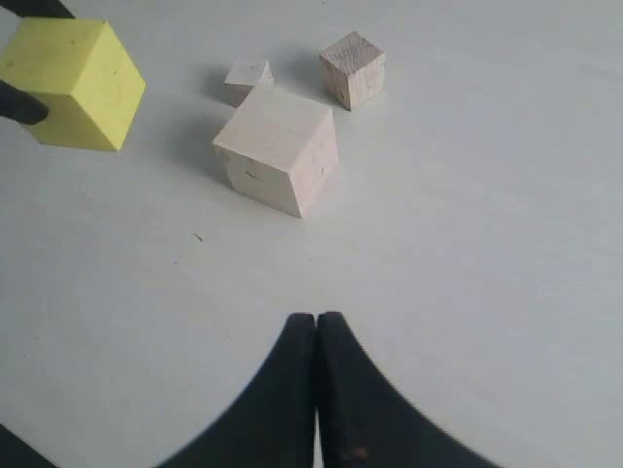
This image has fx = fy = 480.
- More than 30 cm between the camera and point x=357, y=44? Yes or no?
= Yes.
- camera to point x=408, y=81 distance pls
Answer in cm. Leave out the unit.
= 53.5
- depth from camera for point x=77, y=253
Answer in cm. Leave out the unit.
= 48.1
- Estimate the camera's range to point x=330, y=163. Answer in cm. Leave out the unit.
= 47.4
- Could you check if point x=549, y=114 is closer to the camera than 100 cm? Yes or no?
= Yes.
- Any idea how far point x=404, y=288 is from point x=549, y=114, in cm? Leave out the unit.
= 24.0
